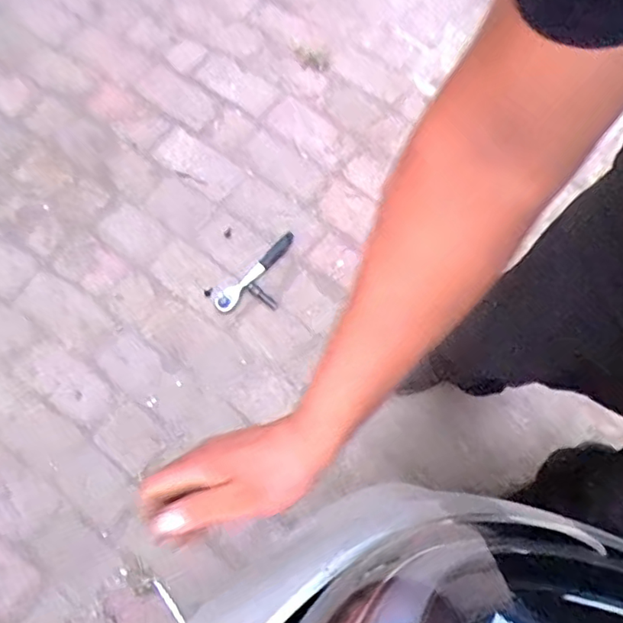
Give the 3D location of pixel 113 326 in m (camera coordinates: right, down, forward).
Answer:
(-0.427, 0.032, 1.184)

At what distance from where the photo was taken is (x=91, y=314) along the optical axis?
1185mm

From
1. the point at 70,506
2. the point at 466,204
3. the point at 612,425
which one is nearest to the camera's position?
the point at 466,204

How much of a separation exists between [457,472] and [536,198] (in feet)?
2.96

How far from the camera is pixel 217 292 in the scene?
1.22 m

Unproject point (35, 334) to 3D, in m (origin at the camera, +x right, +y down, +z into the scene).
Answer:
(-0.585, 0.048, 1.162)

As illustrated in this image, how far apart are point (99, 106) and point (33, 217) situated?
303 mm

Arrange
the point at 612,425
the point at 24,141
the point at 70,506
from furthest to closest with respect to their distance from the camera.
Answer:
the point at 24,141 → the point at 612,425 → the point at 70,506

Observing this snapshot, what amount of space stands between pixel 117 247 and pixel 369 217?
0.60 meters

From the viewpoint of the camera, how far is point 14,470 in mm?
1067

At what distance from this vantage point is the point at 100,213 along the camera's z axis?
1.27 meters

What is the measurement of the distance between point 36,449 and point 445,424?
32.59 inches

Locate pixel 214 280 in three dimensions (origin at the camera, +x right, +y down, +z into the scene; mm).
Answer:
(-218, -69, 1228)

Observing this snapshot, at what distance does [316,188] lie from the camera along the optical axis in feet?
4.51

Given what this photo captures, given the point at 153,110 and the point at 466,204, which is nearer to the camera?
the point at 466,204

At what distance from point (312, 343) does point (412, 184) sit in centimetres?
82.9

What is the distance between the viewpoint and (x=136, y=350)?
1.17m

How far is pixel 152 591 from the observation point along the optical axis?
1.00 m

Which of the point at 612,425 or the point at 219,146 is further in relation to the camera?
the point at 219,146

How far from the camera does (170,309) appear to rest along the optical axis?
1.20 metres

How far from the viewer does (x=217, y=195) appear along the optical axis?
1.34m

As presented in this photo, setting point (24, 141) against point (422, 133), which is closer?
point (422, 133)

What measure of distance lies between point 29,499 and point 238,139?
3.122ft
